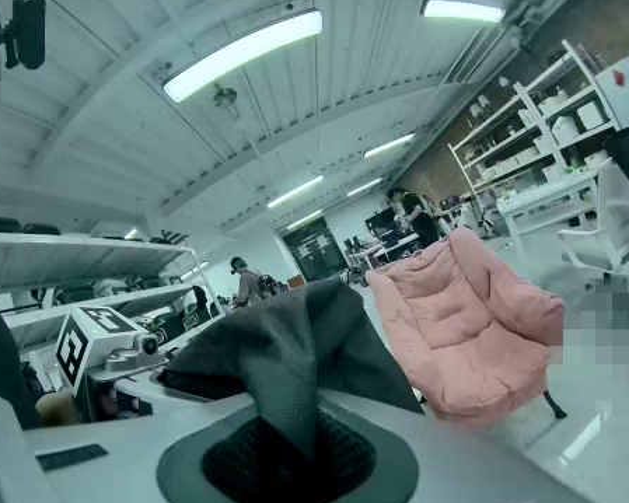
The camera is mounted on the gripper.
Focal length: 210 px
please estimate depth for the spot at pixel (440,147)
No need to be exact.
4.7 m

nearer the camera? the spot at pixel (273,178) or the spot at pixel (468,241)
The spot at pixel (468,241)

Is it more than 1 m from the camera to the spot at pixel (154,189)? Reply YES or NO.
YES

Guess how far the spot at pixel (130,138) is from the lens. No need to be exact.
1.5 m

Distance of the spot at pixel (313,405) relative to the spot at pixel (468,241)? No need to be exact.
1.2 m

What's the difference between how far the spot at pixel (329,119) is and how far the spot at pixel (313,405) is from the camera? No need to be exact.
2.8 m

